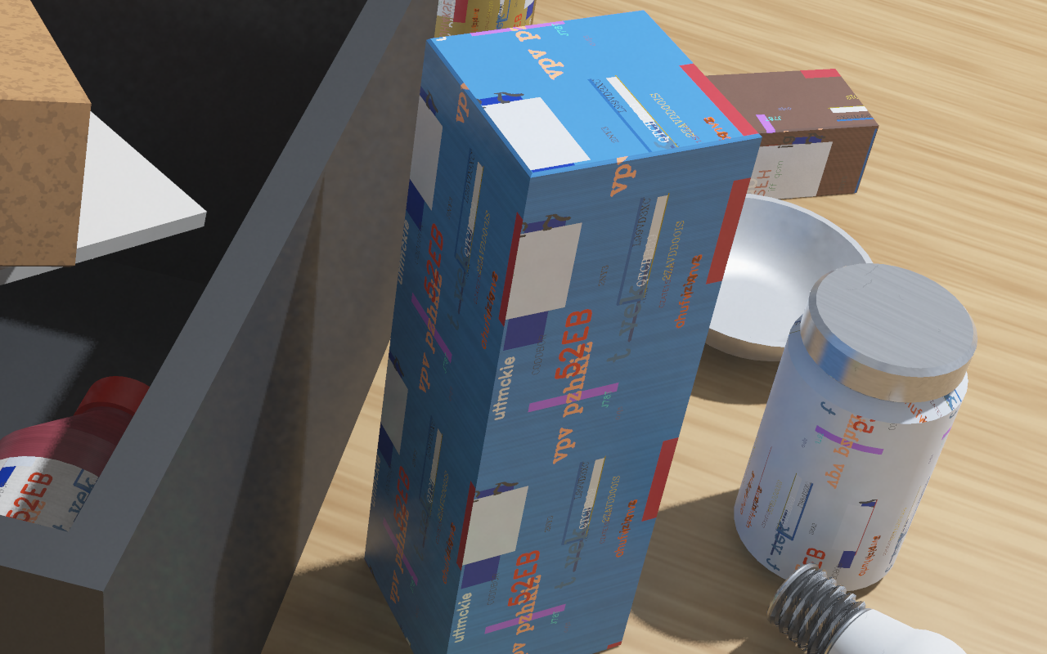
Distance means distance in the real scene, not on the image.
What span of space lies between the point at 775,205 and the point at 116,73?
279 millimetres

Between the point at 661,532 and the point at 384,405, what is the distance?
131 millimetres

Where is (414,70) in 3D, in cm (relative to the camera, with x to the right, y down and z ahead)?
(-3.7, -8.6, 57.7)

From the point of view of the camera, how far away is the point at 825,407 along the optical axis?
21.70 inches

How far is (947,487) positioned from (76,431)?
326mm

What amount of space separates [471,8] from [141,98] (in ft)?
0.634

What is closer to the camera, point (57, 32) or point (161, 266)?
point (57, 32)

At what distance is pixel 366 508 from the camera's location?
0.606 metres

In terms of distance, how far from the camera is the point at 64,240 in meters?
0.444

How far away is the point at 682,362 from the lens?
0.488m

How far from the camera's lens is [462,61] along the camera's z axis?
0.447 metres

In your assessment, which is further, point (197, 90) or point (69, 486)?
point (197, 90)

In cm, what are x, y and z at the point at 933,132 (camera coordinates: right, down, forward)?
(20.1, -9.5, 84.5)

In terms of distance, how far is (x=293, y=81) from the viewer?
61.1cm

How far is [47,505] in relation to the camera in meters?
0.501

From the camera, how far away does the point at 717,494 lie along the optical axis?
0.635 metres

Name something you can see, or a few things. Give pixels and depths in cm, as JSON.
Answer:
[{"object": "jar", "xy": [855, 423], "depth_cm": 54.8}]

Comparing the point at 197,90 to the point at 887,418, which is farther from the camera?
the point at 197,90
